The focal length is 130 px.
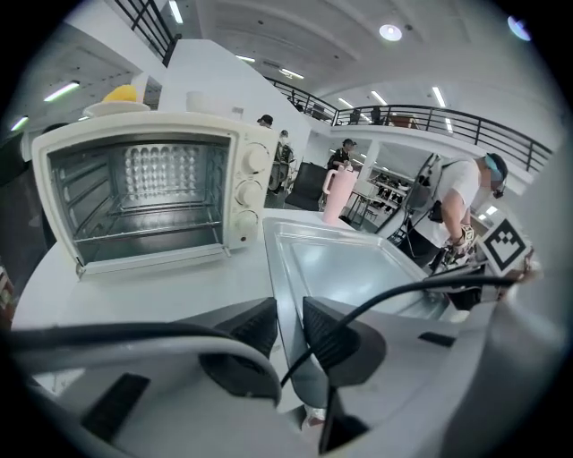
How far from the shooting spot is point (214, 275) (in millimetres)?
238

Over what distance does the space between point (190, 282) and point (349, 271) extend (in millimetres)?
268

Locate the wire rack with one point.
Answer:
[143,226]

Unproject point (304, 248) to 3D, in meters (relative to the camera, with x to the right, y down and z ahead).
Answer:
(0.022, 0.026, 0.184)

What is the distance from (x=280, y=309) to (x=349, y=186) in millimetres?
559

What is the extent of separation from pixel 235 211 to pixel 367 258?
0.823 ft

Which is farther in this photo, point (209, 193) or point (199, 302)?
point (209, 193)

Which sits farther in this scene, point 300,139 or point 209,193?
point 300,139

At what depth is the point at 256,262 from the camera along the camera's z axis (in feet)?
1.00

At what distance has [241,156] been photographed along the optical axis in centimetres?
19.4

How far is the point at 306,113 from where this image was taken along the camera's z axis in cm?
405.7

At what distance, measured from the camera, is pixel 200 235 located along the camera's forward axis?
28.4 centimetres

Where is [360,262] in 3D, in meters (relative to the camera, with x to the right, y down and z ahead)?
(0.112, 0.052, 0.192)

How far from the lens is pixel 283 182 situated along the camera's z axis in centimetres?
321.5

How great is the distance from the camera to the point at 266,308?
8.5cm

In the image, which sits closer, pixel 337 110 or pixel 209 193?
pixel 209 193

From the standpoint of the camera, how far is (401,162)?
317.0 cm

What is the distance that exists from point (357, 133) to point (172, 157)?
508.6cm
